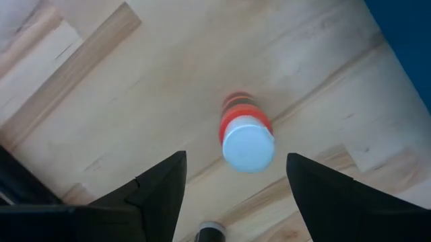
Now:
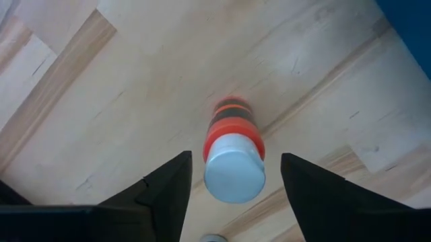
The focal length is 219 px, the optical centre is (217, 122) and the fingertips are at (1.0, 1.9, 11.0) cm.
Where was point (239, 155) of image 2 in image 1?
[254, 129]
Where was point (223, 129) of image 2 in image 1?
[237, 112]
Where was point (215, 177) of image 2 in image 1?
[233, 150]
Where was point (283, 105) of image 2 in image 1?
[286, 103]
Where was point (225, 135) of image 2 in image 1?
[239, 116]
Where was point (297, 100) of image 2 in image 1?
[298, 99]
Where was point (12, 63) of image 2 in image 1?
[40, 45]
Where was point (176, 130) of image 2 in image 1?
[187, 118]
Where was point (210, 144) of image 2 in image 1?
[225, 124]
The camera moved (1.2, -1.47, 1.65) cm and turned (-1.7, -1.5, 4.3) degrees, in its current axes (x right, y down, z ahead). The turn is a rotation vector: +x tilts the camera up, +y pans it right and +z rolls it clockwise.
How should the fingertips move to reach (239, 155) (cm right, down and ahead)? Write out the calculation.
Same point in image 1: (254, 129)
Lens distortion: small
Corrected for the turn = (254, 129) rotated by (1.7, 1.5, -4.3) degrees = (260, 120)
Disparity in y = 120 - 155 = -35 px
Pixels from centre = 120 - 122 = -2 px
Depth = (focal length * move down - pixels from centre * move ahead) / disparity = (219 * (-1.47) - (-2) * 1.65) / (-35) = (-321.93 - (-3.3)) / (-35) = -318.63 / (-35) = 9.1 cm
Right of the camera = (x - centre x) * depth / focal length = (239 - 217) * 9.1 / 219 = 0.9 cm
Down from the camera = (y - centre y) * depth / focal length = (155 - 122) * 9.1 / 219 = 1.4 cm
From the fingertips = (right, down, depth) - fingertips = (0.9, 1.4, 9.1) - (1.0, 1.9, 11.0) = (-0.1, -0.5, -1.9) cm
Would closing now pinch that exact spot? maybe
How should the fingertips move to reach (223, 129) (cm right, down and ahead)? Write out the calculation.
Same point in image 1: (237, 112)
Lens distortion: small
Corrected for the turn = (237, 112) rotated by (1.7, 1.5, -4.3) degrees = (242, 104)
Disparity in y = 104 - 129 = -25 px
Pixels from centre = 104 - 122 = -18 px
Depth = (focal length * move down - pixels from centre * move ahead) / disparity = (219 * (-1.47) - (-18) * 1.65) / (-25) = (-321.93 - (-29.7)) / (-25) = -292.23 / (-25) = 11.7 cm
Right of the camera = (x - centre x) * depth / focal length = (223 - 217) * 11.7 / 219 = 0.3 cm
Down from the camera = (y - centre y) * depth / focal length = (129 - 122) * 11.7 / 219 = 0.4 cm
From the fingertips = (right, down, depth) - fingertips = (0.3, 0.4, 11.7) - (1.0, 1.9, 11.0) = (-0.7, -1.5, 0.7) cm
Would closing now pinch that exact spot? maybe
